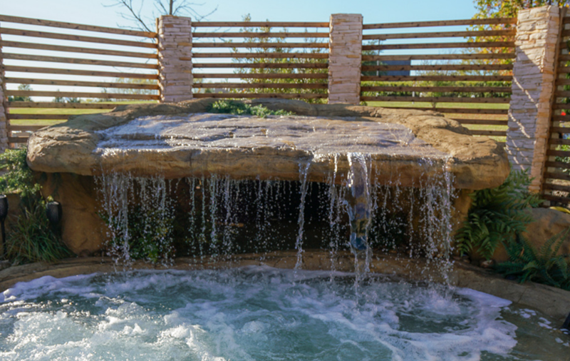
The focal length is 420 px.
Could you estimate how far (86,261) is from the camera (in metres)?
4.88

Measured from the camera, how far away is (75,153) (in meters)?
4.43

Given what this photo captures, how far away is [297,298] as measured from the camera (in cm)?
438

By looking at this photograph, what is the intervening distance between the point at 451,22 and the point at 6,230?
27.4 ft

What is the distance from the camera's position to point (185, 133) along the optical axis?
5.19 meters

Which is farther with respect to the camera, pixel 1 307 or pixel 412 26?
pixel 412 26

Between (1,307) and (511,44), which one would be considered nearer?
(1,307)

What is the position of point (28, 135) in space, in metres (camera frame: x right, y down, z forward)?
(-5.25, -0.91, 8.54)

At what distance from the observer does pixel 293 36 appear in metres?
9.02

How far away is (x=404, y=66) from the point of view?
8812 mm

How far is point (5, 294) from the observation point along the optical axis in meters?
4.32

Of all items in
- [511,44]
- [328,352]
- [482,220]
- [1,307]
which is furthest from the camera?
[511,44]

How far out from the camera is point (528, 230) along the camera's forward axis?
4871 millimetres

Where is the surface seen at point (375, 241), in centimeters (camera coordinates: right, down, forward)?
(112, 76, 520)

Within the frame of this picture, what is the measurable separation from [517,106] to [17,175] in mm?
8391

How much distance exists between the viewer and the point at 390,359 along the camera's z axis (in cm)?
330

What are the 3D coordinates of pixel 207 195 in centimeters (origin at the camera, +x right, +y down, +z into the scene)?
(-107, 20, 578)

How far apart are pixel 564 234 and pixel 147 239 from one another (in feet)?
15.7

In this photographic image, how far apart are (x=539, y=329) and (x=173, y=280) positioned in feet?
12.2

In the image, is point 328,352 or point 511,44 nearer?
point 328,352

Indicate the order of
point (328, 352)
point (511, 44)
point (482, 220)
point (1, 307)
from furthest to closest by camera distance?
point (511, 44) > point (482, 220) > point (1, 307) > point (328, 352)

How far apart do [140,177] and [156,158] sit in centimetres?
38

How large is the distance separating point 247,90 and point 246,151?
8.66 meters
